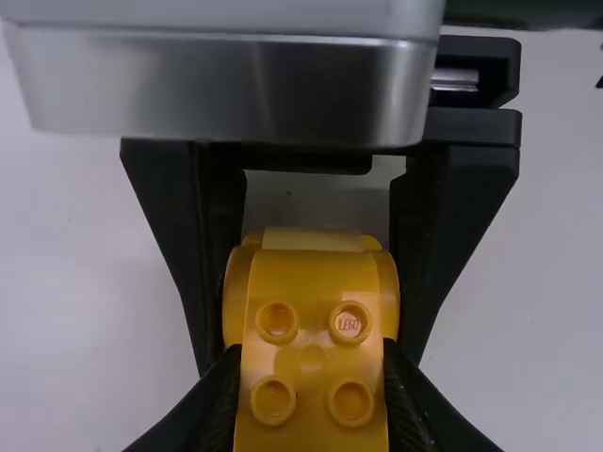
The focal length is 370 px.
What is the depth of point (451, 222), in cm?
8.9
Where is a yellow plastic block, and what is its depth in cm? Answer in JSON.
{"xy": [313, 308], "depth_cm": 8.7}
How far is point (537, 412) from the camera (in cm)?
13.0
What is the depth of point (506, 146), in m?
0.083
